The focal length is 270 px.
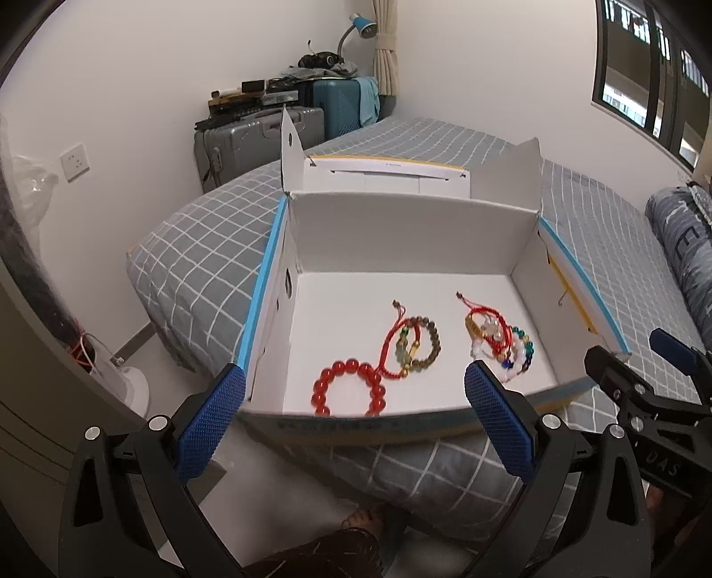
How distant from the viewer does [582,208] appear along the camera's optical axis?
698mm

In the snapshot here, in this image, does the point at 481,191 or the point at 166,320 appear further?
the point at 481,191

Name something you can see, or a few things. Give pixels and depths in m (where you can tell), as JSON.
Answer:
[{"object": "brown bead bracelet", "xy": [423, 345]}, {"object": "box lid", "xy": [383, 176], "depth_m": 0.496}, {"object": "open white cardboard box", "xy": [401, 231], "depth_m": 0.324}, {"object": "red bead bracelet", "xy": [349, 387]}]

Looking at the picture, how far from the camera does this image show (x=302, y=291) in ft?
1.121

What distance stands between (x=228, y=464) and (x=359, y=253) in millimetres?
742

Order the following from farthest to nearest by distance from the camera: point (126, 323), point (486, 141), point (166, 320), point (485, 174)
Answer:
point (486, 141), point (126, 323), point (485, 174), point (166, 320)

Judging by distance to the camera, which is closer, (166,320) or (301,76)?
(166,320)

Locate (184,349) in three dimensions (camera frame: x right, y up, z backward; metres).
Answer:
(-0.267, -0.091, -0.365)

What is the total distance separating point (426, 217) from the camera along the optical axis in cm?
30.9

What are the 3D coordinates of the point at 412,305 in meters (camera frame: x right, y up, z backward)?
(0.072, -0.016, -0.335)

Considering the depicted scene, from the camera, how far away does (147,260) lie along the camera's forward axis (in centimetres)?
39.5

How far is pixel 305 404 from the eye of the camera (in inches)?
9.60

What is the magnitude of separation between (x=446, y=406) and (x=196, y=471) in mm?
240

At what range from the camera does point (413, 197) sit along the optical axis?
290 millimetres

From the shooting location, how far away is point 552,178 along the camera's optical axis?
2.693ft

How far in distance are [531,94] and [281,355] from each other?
137.4 centimetres

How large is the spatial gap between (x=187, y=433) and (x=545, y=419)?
109 mm

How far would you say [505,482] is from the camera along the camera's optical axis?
18.5 cm
